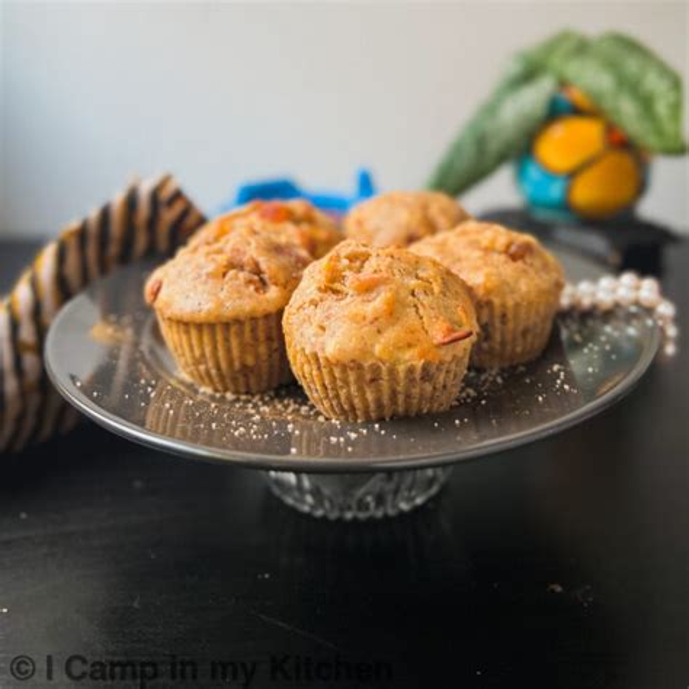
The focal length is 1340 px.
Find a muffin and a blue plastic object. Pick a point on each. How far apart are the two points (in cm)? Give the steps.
Muffin: pixel (380, 333), depth ~ 48.5 cm
Blue plastic object: pixel (301, 194), depth ~ 69.0 cm
Difference across the image ~ 8.1 cm
Depth difference = 69.0 - 48.5 = 20.5 cm
Straight-line distance = sqrt(difference across the image**2 + depth difference**2) = sqrt(8.1**2 + 20.5**2) = 22.0 cm
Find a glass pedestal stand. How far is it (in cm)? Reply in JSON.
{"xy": [358, 492], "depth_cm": 55.2}
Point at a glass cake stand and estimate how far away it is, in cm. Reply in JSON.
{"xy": [311, 444], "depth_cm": 47.3}
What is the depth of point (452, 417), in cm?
49.3
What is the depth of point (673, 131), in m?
0.730
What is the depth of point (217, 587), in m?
0.508
